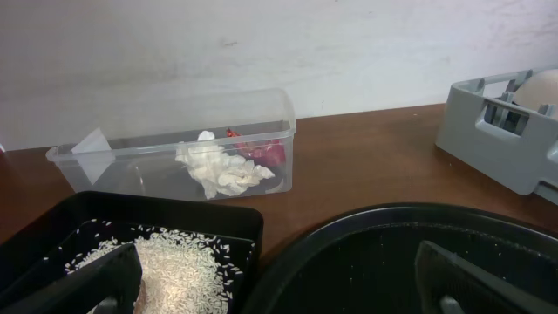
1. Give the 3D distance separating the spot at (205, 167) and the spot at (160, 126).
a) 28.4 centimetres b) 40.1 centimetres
a) 28.4 centimetres
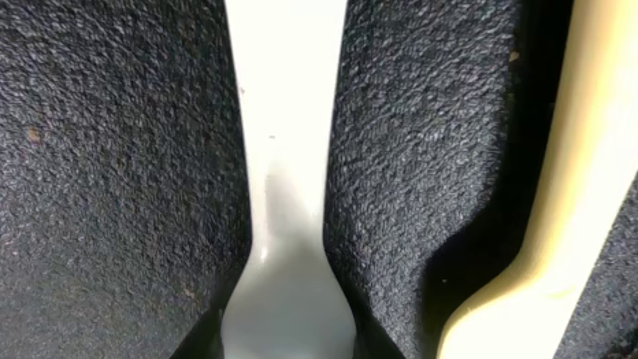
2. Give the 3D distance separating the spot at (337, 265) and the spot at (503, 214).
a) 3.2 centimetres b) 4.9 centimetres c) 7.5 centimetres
a) 3.2 centimetres
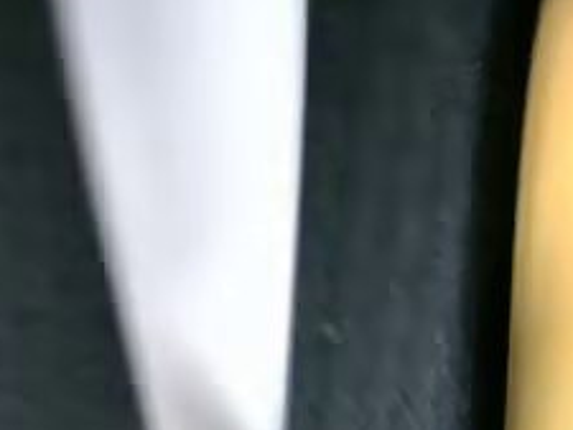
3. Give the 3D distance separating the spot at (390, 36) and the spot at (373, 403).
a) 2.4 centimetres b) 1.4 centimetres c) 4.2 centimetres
c) 4.2 centimetres
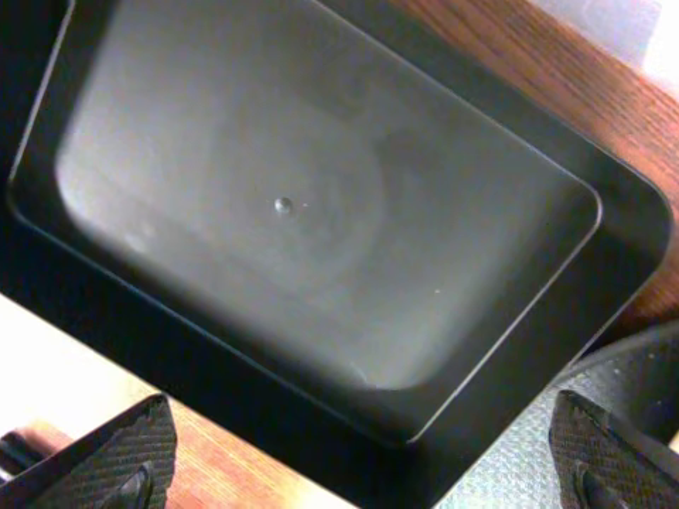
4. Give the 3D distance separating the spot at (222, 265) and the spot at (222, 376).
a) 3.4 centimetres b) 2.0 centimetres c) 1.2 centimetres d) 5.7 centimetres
d) 5.7 centimetres
